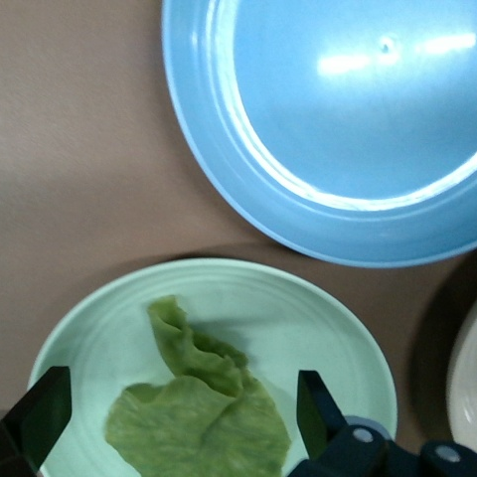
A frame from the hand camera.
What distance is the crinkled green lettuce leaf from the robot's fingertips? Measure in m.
0.058
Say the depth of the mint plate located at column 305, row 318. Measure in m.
0.201
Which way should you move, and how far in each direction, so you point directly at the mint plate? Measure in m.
right by 0.061 and up by 0.019
